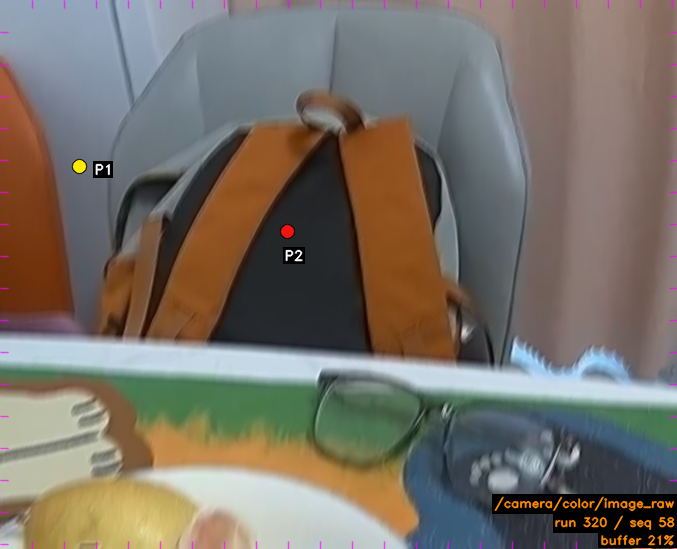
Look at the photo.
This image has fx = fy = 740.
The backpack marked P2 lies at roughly 67.8 centimetres from the camera.
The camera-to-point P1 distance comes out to 106.7 centimetres.
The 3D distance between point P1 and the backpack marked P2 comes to 53.2 centimetres.
